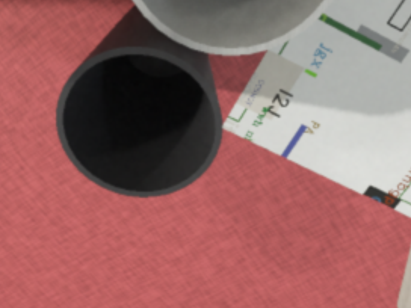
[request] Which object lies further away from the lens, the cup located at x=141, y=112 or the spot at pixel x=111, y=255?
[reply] The spot at pixel x=111, y=255, I'd say.
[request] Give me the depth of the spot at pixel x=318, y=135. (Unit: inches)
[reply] It's 15.1 inches away.
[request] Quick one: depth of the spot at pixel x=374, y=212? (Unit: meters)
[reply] Looks like 0.410 meters.
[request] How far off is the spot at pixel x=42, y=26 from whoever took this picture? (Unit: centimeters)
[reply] Roughly 35.4 centimeters from the viewpoint.
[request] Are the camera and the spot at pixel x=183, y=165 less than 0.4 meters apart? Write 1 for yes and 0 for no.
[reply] 1
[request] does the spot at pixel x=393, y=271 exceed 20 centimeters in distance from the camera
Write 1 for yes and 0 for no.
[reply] 1
